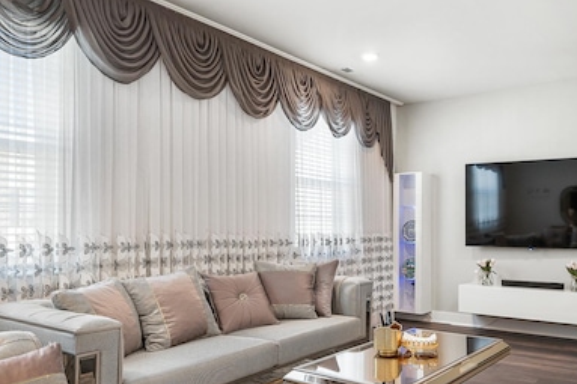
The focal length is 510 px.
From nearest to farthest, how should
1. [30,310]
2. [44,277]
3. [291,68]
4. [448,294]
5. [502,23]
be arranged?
[30,310] → [44,277] → [502,23] → [291,68] → [448,294]

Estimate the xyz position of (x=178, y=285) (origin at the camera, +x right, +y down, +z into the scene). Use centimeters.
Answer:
(-67, 58, 325)

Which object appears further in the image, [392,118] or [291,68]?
[392,118]

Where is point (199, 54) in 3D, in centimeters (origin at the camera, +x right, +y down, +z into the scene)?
(-63, -99, 396)

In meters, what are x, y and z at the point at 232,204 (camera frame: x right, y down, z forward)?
(-0.43, 0.10, 4.18)

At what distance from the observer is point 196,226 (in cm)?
388

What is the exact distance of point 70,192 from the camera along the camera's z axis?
3228 millimetres

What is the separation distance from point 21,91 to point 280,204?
2.16 meters

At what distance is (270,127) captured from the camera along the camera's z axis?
4.58 m

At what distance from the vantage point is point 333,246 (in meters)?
5.19

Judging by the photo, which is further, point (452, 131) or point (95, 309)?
point (452, 131)

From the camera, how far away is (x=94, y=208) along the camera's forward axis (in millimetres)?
3317

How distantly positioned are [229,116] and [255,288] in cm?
139

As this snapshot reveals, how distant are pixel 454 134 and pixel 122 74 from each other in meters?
3.81

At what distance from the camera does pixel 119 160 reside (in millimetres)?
3486

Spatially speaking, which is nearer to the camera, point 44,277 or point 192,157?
point 44,277

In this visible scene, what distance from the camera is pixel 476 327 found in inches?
213

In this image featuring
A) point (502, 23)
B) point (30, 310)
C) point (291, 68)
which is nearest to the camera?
point (30, 310)

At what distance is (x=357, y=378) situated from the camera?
235 cm

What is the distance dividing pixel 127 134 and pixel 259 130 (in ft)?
4.04

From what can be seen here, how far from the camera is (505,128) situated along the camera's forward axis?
546 cm

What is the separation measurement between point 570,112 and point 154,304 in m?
4.41

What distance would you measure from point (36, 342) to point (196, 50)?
2.47 meters
